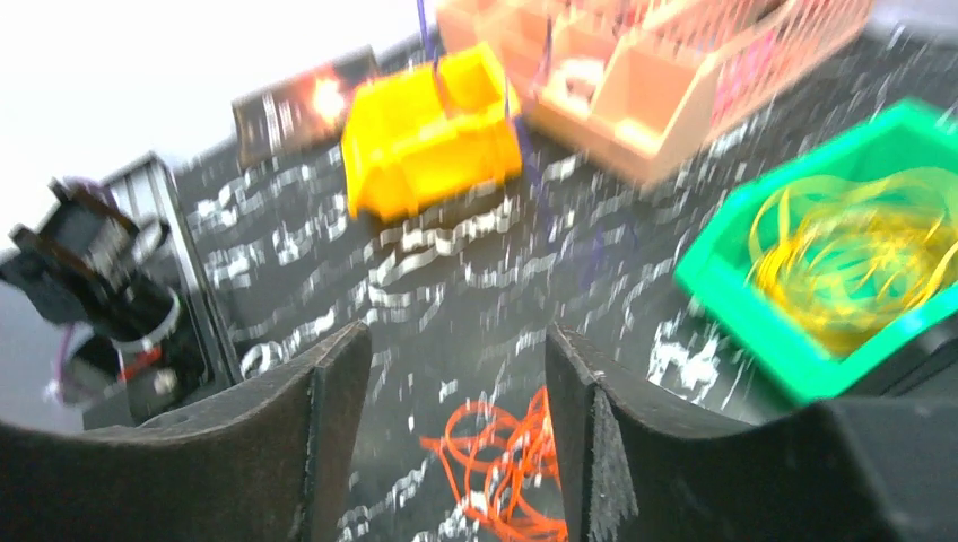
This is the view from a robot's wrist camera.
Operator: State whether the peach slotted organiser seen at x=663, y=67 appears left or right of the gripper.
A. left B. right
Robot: B
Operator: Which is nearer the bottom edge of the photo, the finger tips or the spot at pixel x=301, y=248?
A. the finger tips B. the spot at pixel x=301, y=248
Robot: A
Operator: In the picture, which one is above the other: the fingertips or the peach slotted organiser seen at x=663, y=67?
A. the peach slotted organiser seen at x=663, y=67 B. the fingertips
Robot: A
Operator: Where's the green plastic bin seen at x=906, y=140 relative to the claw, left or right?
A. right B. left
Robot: A
